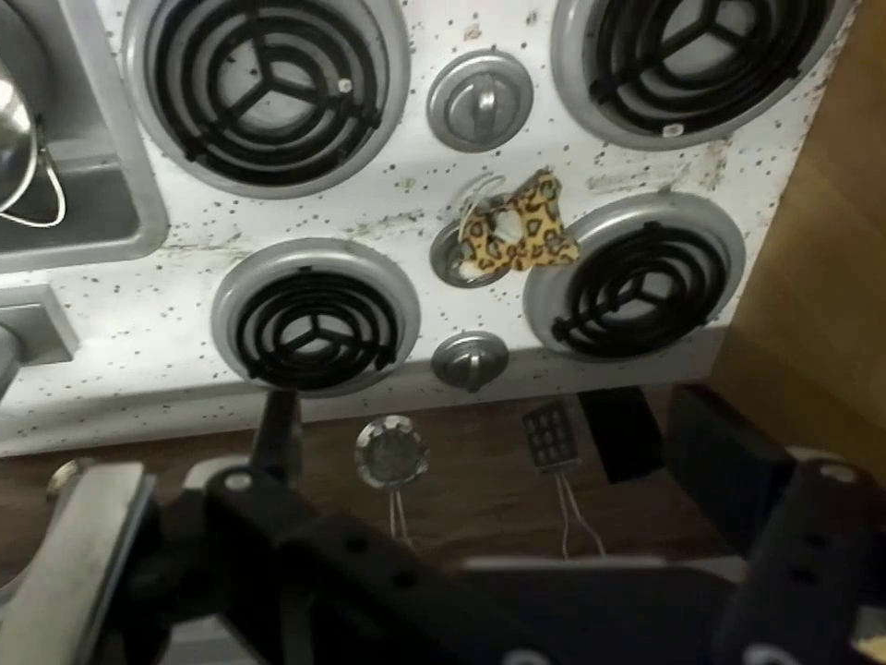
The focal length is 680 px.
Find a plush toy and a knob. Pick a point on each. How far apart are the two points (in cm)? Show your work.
Plush toy: pixel (526, 229), depth ~ 38.7 cm
Knob: pixel (446, 251), depth ~ 40.8 cm
Offset across the image ~ 4.5 cm
Depth offset = 40.8 - 38.7 = 2.1 cm
Total distance = sqrt(offset across the image**2 + depth offset**2) = sqrt(4.5**2 + 2.1**2) = 5.0 cm
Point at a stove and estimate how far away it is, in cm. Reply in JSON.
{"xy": [421, 204], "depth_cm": 38.7}
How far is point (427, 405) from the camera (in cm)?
50.8
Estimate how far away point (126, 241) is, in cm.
39.1
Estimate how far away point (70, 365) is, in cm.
46.2
